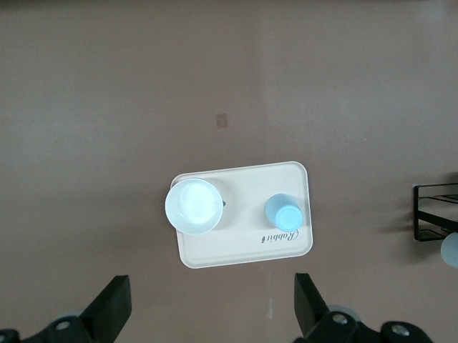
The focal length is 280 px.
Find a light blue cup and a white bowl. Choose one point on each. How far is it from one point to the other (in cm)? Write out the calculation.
Light blue cup: pixel (283, 213), depth ≈ 54.4 cm
White bowl: pixel (193, 205), depth ≈ 61.1 cm
Difference across the image ≈ 18.6 cm
Depth difference = 61.1 - 54.4 = 6.7 cm
Straight-line distance = √(difference across the image² + depth difference²) = √(18.6² + 6.7²) = 19.8 cm
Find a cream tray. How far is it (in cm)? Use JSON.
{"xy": [236, 254], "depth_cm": 64.0}
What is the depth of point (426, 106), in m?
0.62
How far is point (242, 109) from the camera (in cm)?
61.0
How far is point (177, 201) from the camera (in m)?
0.60
